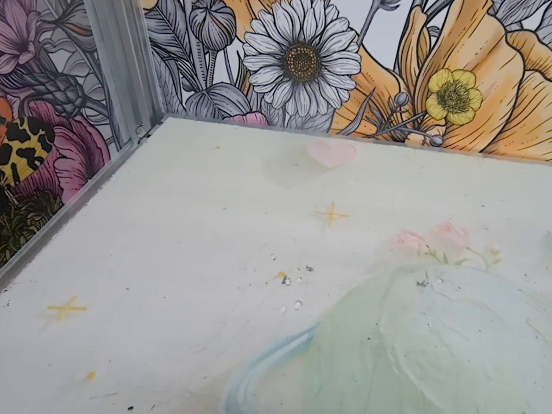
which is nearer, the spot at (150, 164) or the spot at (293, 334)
The spot at (293, 334)

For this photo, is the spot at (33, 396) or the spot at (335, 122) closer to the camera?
The spot at (33, 396)

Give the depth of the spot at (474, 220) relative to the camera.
0.317 m

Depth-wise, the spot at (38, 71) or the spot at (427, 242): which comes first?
The spot at (427, 242)

